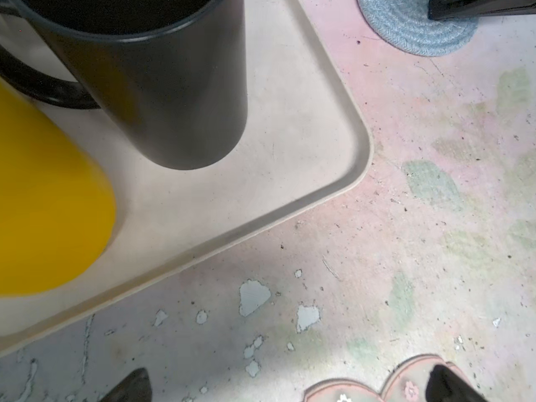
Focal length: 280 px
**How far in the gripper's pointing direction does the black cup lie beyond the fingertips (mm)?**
47 mm

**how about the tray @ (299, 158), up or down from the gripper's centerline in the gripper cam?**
up

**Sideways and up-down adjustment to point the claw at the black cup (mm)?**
left 34 mm, up 96 mm

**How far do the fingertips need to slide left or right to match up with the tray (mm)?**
right 10 mm

